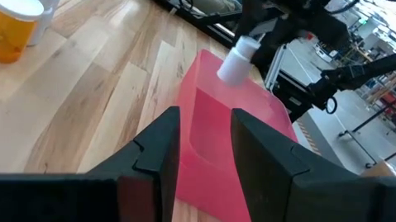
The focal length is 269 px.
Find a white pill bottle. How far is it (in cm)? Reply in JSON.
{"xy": [235, 66], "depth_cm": 39.7}
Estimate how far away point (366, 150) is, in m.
3.026
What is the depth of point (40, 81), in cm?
29.6
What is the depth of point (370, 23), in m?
3.895
